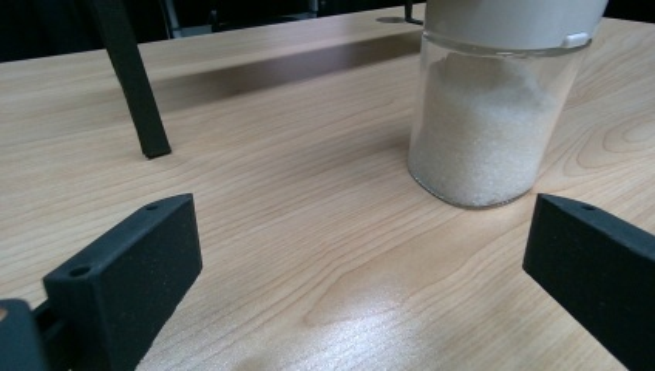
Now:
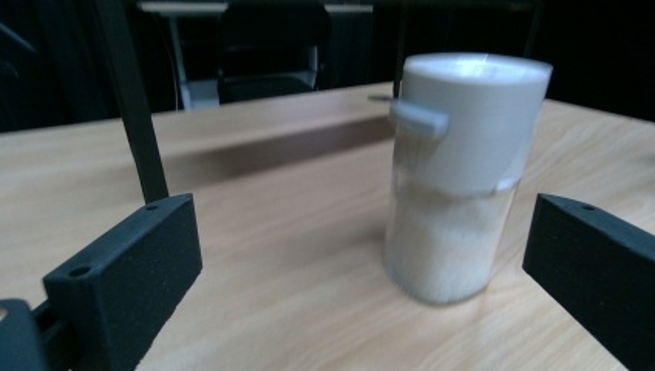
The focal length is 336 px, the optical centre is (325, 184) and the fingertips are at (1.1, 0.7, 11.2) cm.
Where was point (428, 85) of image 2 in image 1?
out of view
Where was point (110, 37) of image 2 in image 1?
out of view
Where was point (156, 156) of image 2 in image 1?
[145, 82]
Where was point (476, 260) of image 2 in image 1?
[526, 149]
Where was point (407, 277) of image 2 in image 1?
[439, 178]
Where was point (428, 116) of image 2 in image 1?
out of view
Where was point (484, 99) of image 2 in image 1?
out of view
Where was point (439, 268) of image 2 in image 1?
[481, 160]
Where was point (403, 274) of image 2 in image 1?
[435, 176]
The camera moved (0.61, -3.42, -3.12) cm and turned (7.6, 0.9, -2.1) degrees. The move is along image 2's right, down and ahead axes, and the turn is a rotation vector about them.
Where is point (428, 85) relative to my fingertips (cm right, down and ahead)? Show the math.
In image 1: out of view, so can't triangulate
Estimated depth ≈ 15.6 cm
Right of the camera = (x - centre x) · depth / focal length = (428 - 325) · 15.6 / 336 = 4.8 cm
Down from the camera = (y - centre y) · depth / focal length = (85 - 184) · 15.6 / 336 = -4.6 cm
Offset = (right, down, depth) - fingertips = (4.8, -4.6, 15.6) - (1.1, 0.7, 11.2) = (3.7, -5.3, 4.4) cm
Would the fingertips close on that exact spot? no
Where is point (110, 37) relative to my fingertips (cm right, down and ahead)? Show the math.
In image 1: out of view, so can't triangulate
Estimated depth ≈ 18.8 cm
Right of the camera ≈ -12.2 cm
Down from the camera ≈ -8.3 cm
Offset = (right, down, depth) - fingertips = (-12.2, -8.3, 18.8) - (1.1, 0.7, 11.2) = (-13.3, -9.0, 7.6) cm
Would the fingertips close on that exact spot? no
